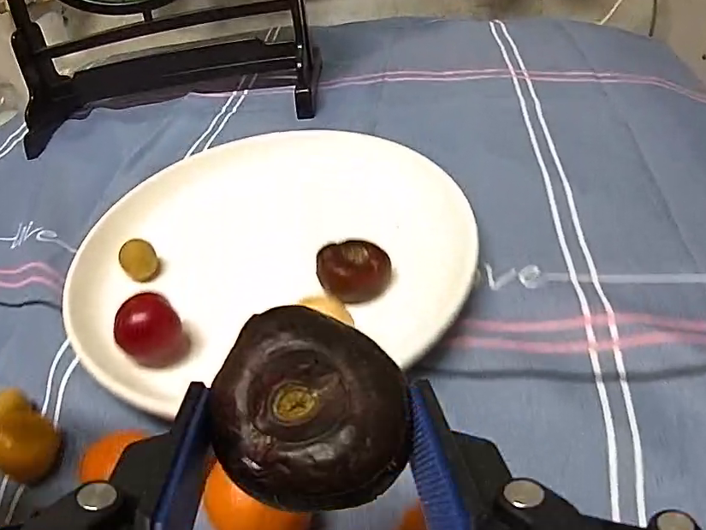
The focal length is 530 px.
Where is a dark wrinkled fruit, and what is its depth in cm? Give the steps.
Location: (308, 400)
Edges: (211, 415), (405, 399)
Apparent size = √((405 - 211)² + (415 - 399)²) = 195 px
True size ≈ 4.1 cm
Depth = focal length · true size / apparent size = 530 · 4.1 / 195 = 11.1 cm
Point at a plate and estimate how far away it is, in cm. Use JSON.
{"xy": [236, 223], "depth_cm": 37.5}
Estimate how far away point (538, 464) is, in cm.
20.9
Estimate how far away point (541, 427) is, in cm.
22.2
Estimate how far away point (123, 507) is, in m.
0.071
